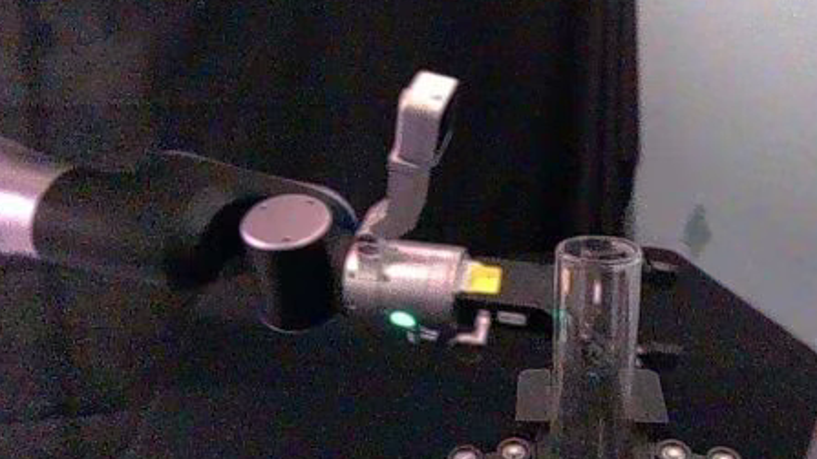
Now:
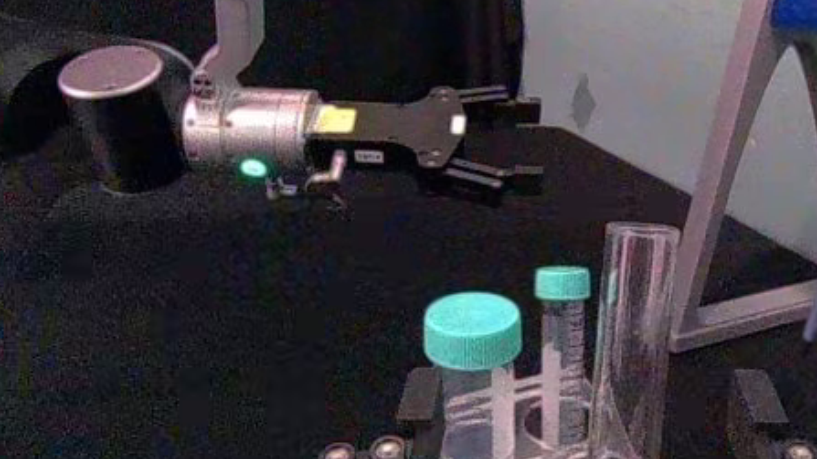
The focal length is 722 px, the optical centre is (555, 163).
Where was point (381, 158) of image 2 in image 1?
[522, 320]
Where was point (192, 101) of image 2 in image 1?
[355, 254]
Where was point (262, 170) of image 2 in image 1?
[409, 321]
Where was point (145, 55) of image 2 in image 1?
[316, 207]
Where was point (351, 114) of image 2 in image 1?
[496, 273]
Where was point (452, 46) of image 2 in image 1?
[568, 159]
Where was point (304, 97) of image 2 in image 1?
[455, 255]
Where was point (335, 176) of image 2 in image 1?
[480, 338]
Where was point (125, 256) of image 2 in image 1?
[263, 367]
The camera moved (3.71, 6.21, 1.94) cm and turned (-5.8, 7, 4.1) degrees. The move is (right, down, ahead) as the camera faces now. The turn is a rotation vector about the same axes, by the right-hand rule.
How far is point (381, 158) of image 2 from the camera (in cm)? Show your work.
In image 1: (522, 320)
Lens distortion: small
Without the rotation = (522, 320) rotated by (5.8, -7, -4.1) degrees = (443, 251)
Shift in y = 251 − 158 = 93 px
Pixels from centre = 251 − 163 = 88 px
Depth = (focal length × move down − pixels from centre × move ahead) ÷ shift = (722 × 6.21 − 88 × 1.94) ÷ 93 = (4483.62 − 170.72) ÷ 93 = 4312.9 ÷ 93 = 46.4 cm
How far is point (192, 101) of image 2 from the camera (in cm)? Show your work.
In image 1: (355, 254)
Lens distortion: small
Without the rotation = (355, 254) rotated by (5.8, -7, -4.1) degrees = (263, 200)
Shift in y = 200 − 101 = 99 px
Pixels from centre = 200 − 163 = 37 px
Depth = (focal length × move down − pixels from centre × move ahead) ÷ shift = (722 × 6.21 − 37 × 1.94) ÷ 99 = (4483.62 − 71.78) ÷ 99 = 4411.84 ÷ 99 = 44.6 cm
